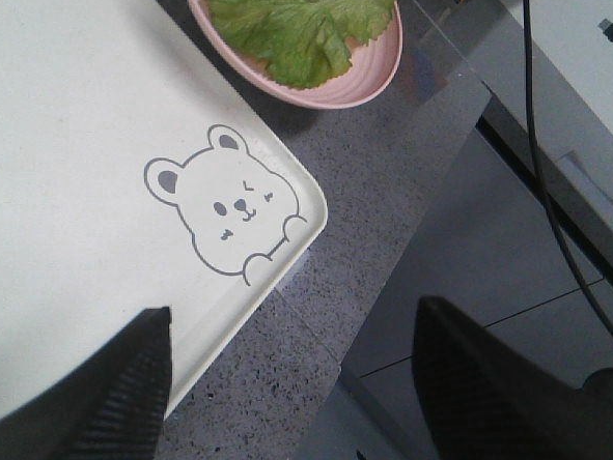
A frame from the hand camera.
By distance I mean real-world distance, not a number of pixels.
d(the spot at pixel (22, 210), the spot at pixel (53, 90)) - 9 cm
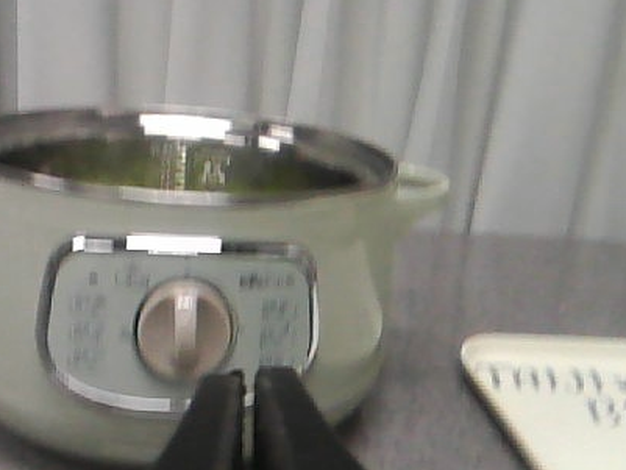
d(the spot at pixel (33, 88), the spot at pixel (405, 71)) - 36 cm
